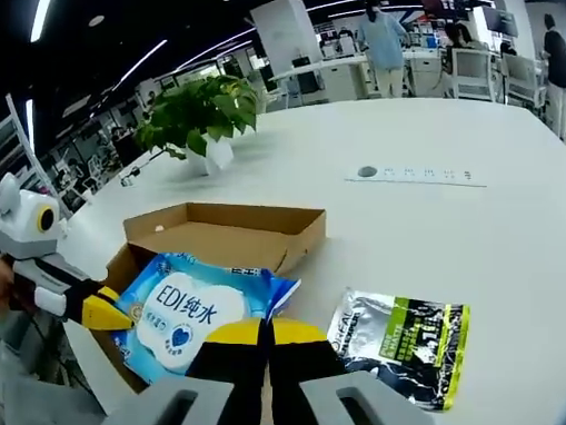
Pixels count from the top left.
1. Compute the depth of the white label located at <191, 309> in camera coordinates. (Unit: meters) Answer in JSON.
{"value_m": 0.146}
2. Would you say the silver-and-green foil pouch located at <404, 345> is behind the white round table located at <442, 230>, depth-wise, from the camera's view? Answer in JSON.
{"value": false}
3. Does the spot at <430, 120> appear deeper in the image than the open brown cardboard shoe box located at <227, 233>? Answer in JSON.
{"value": true}
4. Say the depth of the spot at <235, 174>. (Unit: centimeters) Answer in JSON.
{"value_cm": 62.7}
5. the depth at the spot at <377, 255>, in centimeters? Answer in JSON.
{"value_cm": 29.3}
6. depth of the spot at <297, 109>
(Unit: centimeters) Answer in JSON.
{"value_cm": 98.1}
